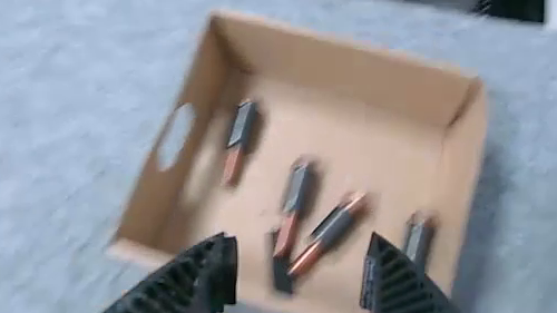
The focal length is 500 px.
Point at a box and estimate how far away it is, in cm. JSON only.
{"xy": [391, 123], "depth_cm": 37.0}
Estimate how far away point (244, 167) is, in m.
0.368
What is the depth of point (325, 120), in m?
0.374
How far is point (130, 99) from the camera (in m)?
0.395
